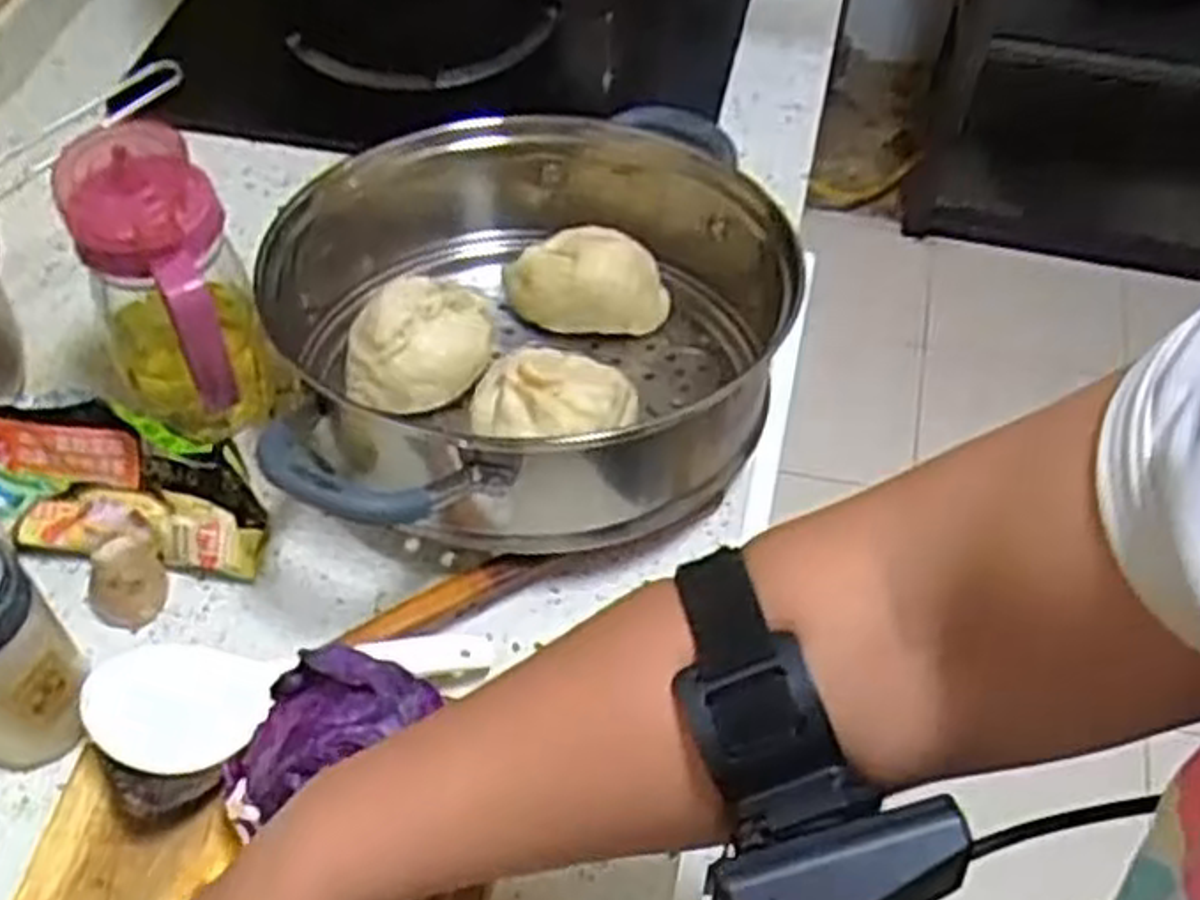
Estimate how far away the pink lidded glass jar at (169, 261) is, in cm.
62.2
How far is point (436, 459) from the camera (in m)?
0.598
